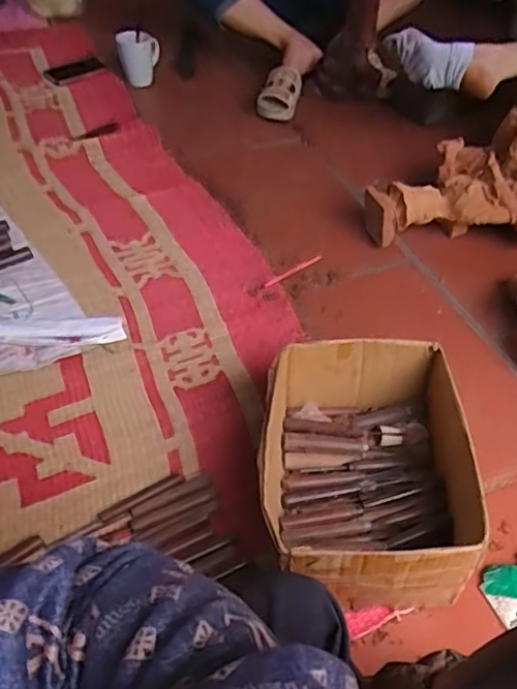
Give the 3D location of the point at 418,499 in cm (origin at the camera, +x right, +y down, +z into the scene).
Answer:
(21.2, 20.6, 79.6)

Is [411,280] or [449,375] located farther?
[411,280]

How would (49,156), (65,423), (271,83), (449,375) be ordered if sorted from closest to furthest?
1. (449,375)
2. (65,423)
3. (49,156)
4. (271,83)

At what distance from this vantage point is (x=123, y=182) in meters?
1.414

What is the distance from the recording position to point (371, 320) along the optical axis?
3.664 ft

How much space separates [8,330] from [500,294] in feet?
2.762

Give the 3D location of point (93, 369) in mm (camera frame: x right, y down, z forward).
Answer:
(-256, 44, 1023)

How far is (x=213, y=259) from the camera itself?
1184 millimetres

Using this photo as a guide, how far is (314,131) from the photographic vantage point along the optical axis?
1608mm

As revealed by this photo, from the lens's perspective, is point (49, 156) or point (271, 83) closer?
point (49, 156)

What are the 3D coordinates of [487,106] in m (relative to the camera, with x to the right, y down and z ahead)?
(0.520, -0.527, 1.467)

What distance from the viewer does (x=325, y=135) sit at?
160.2cm

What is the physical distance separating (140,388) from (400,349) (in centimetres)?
40.7

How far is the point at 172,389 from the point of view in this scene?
99.2cm

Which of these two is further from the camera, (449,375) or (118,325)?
(118,325)

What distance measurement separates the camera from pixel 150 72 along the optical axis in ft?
5.591

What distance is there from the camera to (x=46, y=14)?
1.763 meters

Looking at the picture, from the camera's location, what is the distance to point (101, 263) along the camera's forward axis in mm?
1236

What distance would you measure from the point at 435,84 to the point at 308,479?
0.871 metres

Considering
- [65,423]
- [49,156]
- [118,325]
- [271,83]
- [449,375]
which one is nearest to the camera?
[449,375]

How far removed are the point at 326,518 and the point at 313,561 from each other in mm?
150

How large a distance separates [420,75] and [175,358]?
0.739 m

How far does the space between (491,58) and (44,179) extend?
0.896 meters
